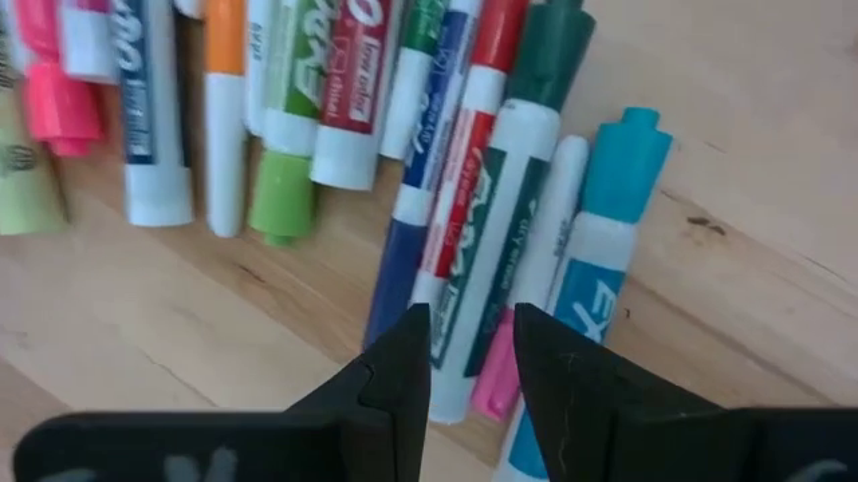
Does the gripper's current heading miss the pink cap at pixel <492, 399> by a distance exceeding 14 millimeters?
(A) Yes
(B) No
(A) Yes
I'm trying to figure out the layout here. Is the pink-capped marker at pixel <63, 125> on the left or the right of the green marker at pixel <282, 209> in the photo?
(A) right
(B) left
(B) left
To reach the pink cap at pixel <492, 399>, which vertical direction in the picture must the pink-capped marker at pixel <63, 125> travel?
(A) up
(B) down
(B) down
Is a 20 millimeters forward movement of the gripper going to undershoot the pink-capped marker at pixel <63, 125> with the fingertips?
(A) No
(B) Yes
(B) Yes
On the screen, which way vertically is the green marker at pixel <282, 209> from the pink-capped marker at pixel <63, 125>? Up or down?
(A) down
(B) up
(A) down
